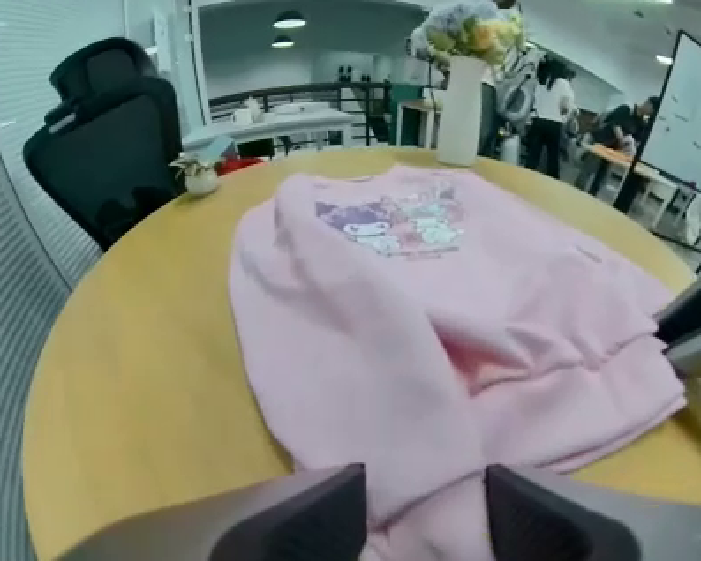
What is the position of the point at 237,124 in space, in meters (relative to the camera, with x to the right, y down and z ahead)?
(-0.680, -0.905, 1.507)

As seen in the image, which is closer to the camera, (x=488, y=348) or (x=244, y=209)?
(x=488, y=348)

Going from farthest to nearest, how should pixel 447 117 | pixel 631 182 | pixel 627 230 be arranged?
pixel 631 182 > pixel 447 117 > pixel 627 230

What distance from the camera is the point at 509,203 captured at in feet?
1.045

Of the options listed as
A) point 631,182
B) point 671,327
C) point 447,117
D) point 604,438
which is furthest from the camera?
point 631,182

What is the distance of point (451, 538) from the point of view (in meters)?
0.064

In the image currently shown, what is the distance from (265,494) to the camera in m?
0.059

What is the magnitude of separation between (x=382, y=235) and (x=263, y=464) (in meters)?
0.171

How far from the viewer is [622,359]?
9.8cm

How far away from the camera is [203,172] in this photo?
50.2 centimetres

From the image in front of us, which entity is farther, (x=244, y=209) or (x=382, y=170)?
(x=382, y=170)

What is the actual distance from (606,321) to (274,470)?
0.703 feet

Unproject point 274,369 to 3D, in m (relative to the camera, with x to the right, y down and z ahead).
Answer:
(-0.040, 0.044, 0.134)

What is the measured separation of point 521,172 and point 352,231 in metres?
0.591

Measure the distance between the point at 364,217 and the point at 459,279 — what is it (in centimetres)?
10.4

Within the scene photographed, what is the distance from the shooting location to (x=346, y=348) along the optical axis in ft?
0.413

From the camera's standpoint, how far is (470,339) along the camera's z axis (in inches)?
4.72

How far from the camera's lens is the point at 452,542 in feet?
0.207

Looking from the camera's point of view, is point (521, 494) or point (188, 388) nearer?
point (521, 494)

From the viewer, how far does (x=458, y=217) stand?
0.234m

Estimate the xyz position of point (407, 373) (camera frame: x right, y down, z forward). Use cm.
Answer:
(2.3, 4.0, 10.7)

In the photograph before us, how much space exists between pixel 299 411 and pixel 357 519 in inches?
2.25

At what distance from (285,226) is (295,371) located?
99 millimetres
